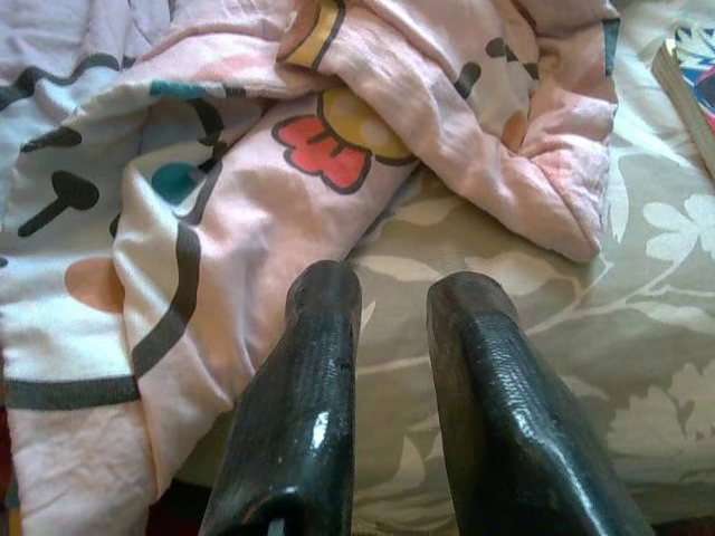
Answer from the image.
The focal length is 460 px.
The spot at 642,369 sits 21 cm from the camera.
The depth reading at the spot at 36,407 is 16 cm.
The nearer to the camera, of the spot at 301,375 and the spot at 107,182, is the spot at 301,375.
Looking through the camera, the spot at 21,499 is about 15 cm away.
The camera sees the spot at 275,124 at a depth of 22 cm.
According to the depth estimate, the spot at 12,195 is 19 cm from the camera.
